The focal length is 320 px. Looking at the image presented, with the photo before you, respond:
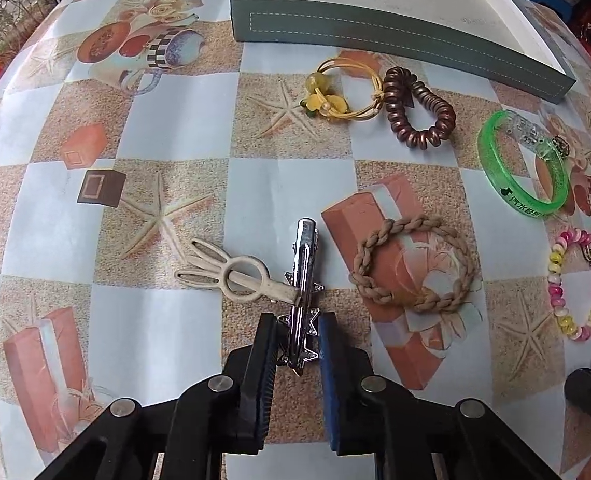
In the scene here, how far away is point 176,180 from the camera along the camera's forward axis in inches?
5.86

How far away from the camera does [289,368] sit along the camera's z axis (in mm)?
124

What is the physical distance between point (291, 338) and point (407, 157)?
4.42 inches

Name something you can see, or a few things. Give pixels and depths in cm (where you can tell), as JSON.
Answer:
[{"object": "green bangle", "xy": [522, 166]}, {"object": "braided brown band", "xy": [413, 269]}, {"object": "yellow hair tie", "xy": [336, 95]}, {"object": "brown coil tie", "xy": [419, 113]}, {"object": "silver star-studded hair clip", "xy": [306, 259], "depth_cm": 13.5}, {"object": "cream rabbit-shaped clip", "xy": [238, 274], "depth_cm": 13.4}]

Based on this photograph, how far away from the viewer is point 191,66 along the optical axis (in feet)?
0.575

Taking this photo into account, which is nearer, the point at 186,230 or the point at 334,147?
the point at 186,230

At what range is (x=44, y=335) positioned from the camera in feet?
0.368

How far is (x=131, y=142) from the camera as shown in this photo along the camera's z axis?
0.494ft

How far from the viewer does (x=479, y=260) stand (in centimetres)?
14.7

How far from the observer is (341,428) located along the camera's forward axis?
2.64 inches

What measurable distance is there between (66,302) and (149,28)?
0.649 feet

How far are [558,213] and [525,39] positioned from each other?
216 millimetres

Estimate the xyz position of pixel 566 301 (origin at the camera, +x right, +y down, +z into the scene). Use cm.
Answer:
(16.7, 3.8, 14.2)

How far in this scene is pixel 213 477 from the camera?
50 millimetres

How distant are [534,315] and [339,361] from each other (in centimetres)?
12.9

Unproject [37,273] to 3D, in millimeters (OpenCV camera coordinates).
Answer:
(-129, 17, 120)

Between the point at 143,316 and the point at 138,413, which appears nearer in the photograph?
the point at 138,413

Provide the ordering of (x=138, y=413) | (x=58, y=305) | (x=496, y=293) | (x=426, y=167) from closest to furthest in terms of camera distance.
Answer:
(x=138, y=413) → (x=58, y=305) → (x=496, y=293) → (x=426, y=167)
